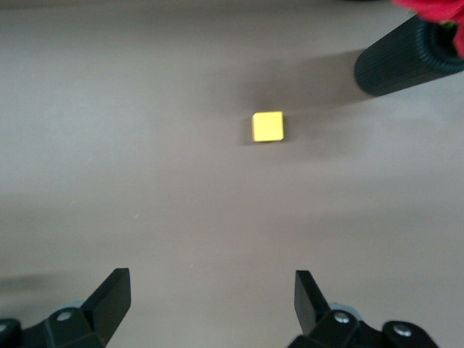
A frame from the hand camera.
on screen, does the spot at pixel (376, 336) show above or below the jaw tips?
Below.
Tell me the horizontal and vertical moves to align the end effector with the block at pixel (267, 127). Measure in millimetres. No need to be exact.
Right 73 mm and up 105 mm.
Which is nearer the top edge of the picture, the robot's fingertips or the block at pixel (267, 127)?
The block at pixel (267, 127).
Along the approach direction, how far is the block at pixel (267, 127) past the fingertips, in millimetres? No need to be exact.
Around 350 mm.
